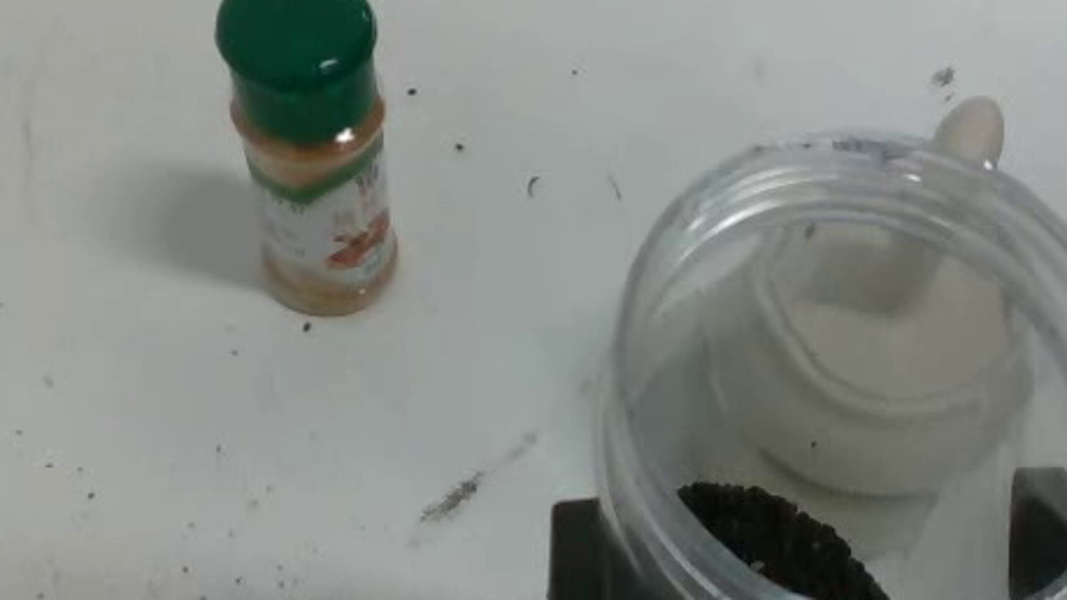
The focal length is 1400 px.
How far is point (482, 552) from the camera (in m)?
0.372
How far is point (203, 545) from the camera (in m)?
0.367
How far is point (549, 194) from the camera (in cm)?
43.0
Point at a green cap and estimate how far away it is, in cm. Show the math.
Location: (296, 26)
Endpoints: (222, 53), (370, 53)
Span in pixels = 370 - 222 = 148 px
Physical span: about 3.3 cm
Depth = focal length * physical span / span in pixels = 1400 * 3.3 / 148 = 31.2 cm
